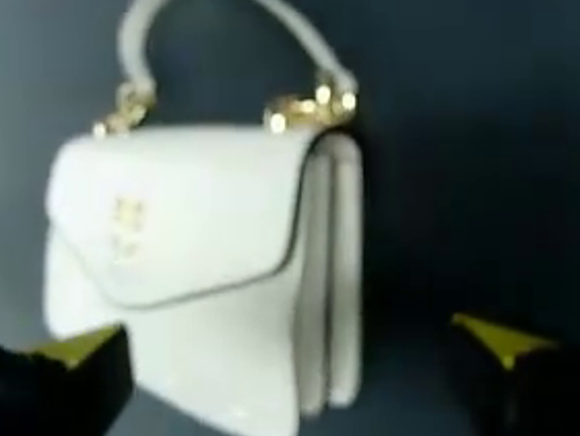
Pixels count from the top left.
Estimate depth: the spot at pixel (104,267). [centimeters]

about 22.1 cm

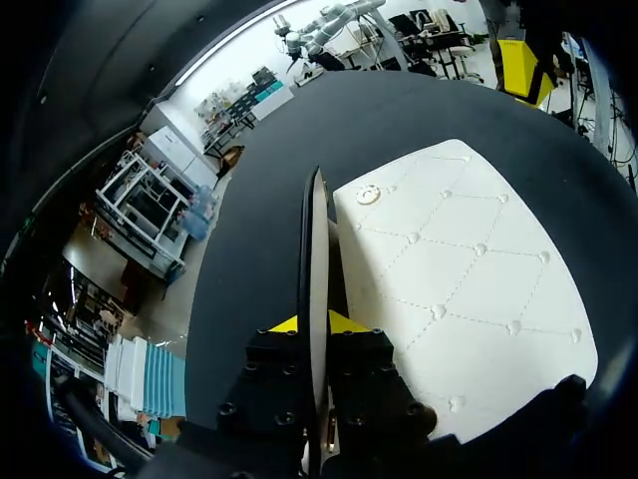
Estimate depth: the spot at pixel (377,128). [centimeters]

about 33.3 cm

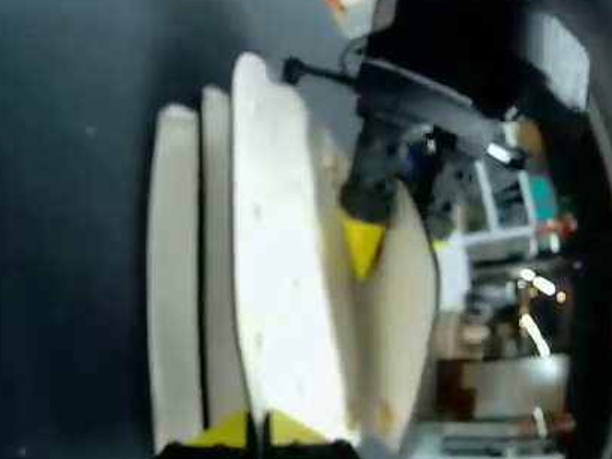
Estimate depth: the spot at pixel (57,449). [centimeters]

about 6.5 cm

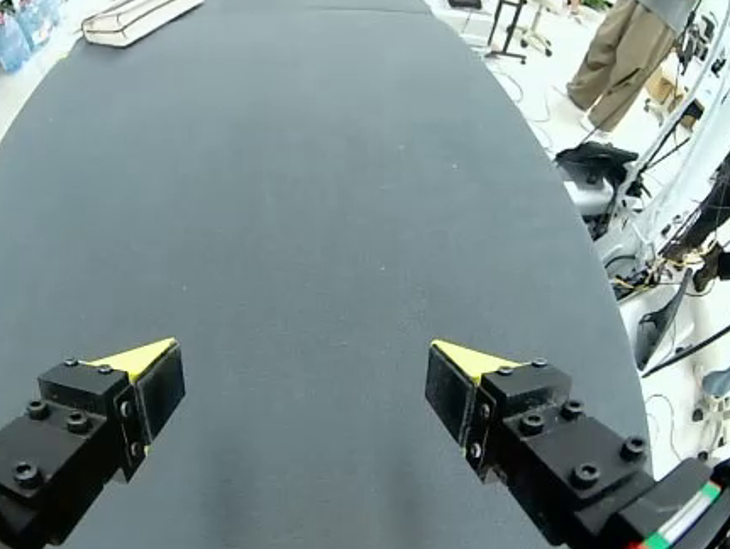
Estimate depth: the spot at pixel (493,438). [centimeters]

about 7.6 cm

